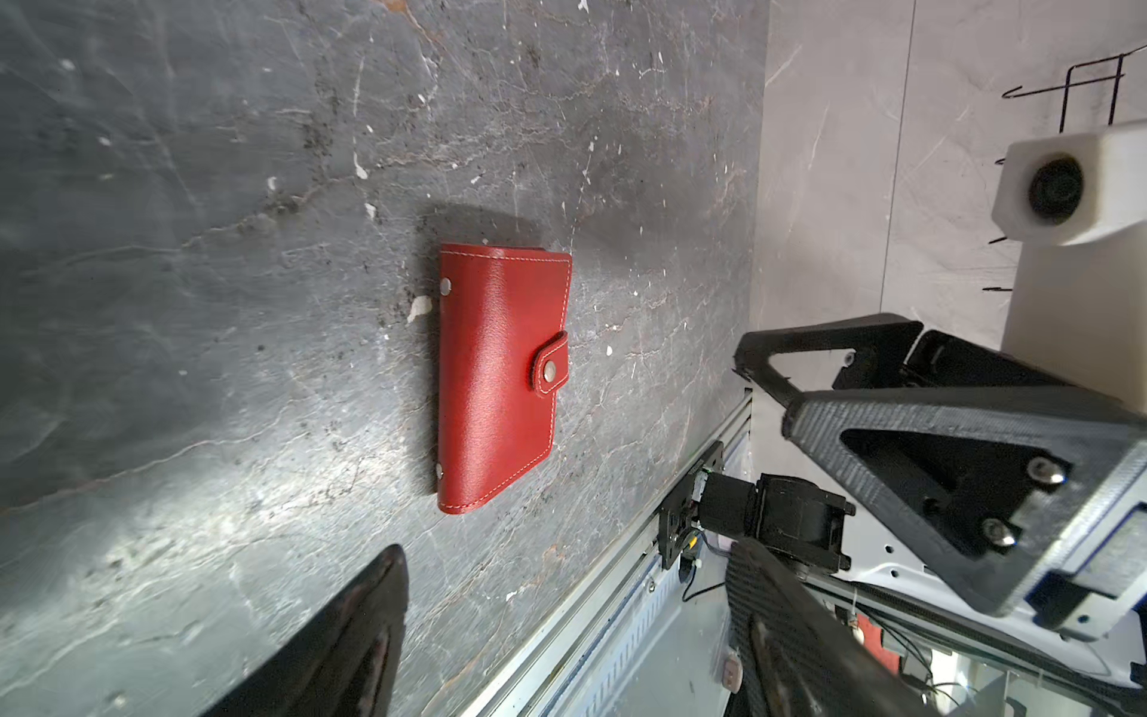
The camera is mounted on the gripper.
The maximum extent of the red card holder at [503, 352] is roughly 10 centimeters.
